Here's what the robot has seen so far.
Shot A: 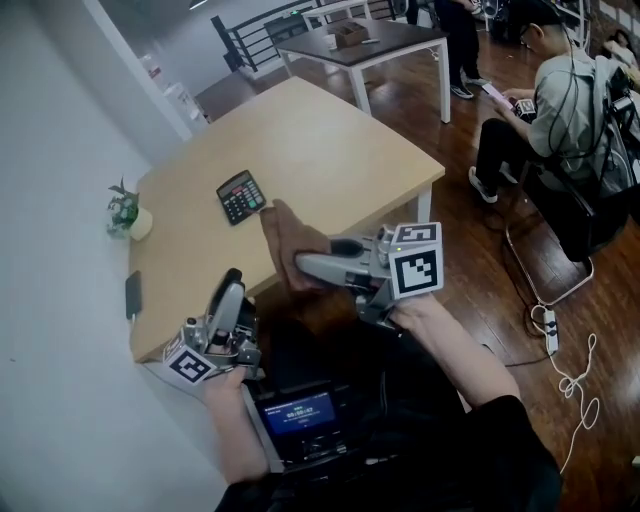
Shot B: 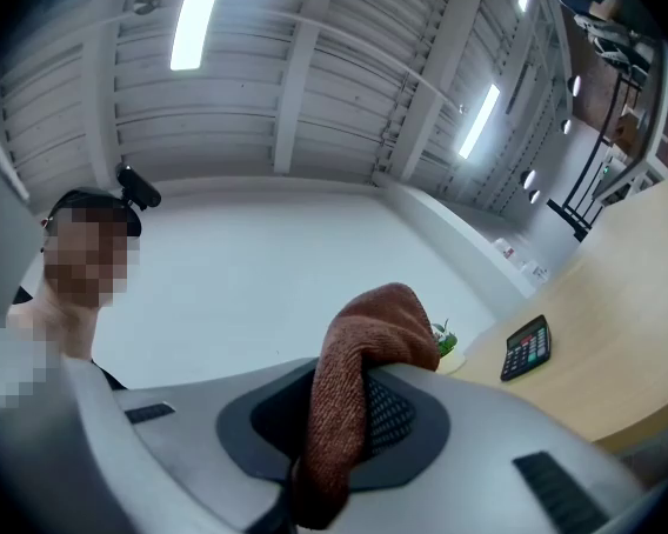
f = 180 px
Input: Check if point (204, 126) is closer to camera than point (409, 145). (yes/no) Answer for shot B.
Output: Yes.
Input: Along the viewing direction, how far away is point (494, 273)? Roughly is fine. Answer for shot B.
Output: 46 inches.
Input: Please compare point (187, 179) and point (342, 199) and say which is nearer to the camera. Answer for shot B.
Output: Point (187, 179).
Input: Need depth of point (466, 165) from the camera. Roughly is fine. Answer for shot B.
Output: 109 inches.
